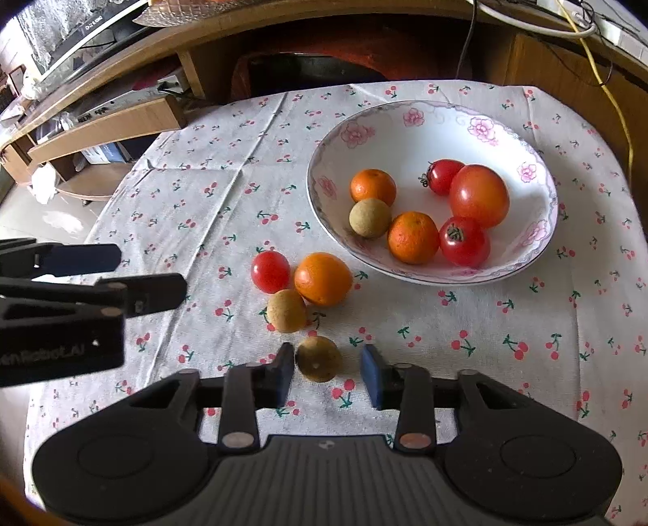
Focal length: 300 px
(1) Turn this picture through a full turn: is the large round tomato at pixel 478,192 then on the left or right of it? Format: JSON
Solution: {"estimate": "right"}
(2) Which side edge of the image, left or right, would the large round tomato at pixel 478,192 reach first if pushed sideways along the shortest route out? Format: JSON
Solution: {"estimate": "right"}
(3) Should a centred tool travel away from or towards the right side of the frame to grab the small red tomato at pixel 464,243? Format: JSON
Solution: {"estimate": "towards"}
